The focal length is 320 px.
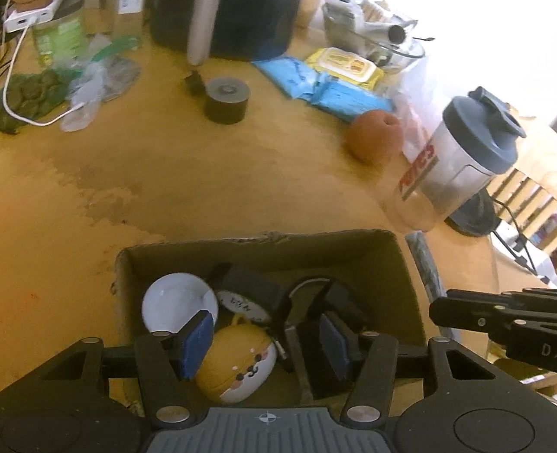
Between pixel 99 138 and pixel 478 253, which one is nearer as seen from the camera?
pixel 99 138

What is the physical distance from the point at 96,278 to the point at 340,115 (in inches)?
15.42

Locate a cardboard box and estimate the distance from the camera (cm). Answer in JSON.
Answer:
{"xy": [270, 238], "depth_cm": 25.0}

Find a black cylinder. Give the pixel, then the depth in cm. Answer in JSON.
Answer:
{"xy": [227, 101], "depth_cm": 37.4}

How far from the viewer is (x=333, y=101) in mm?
446

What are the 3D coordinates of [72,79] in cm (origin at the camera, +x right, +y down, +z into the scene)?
(-29.0, -21.5, 35.7)

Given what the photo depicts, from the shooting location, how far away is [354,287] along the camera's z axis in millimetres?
320

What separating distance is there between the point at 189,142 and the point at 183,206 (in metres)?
0.096

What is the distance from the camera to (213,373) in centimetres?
21.0

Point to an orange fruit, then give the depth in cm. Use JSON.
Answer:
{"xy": [374, 138], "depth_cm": 39.3}

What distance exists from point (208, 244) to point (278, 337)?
9.3cm

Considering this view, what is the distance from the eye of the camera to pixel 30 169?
0.300 meters

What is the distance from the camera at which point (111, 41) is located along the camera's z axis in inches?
16.63

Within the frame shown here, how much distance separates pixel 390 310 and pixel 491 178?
171mm

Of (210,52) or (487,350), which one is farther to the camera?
(210,52)

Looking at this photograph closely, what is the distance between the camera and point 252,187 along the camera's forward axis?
1.187 feet

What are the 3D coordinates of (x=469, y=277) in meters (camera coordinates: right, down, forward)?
(0.261, 0.066, 0.381)

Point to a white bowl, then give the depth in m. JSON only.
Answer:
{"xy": [179, 303], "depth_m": 0.213}

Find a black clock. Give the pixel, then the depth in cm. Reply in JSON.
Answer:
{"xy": [246, 303], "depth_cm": 23.2}

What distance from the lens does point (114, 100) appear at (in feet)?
1.267

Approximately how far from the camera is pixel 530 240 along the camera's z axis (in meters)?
0.614

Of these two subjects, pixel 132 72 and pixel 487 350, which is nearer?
pixel 487 350

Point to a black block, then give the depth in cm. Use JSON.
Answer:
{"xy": [315, 361], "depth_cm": 24.4}
